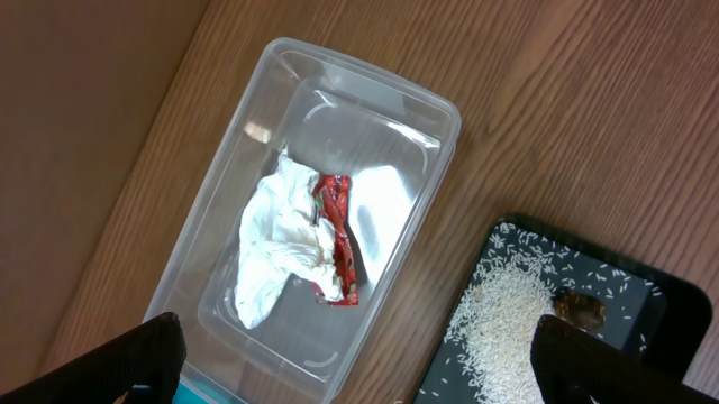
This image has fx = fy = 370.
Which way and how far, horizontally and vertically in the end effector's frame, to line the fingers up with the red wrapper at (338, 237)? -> 2.0 cm to the left, then 11.7 cm down.
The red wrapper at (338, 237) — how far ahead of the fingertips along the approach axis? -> 25.1 cm.
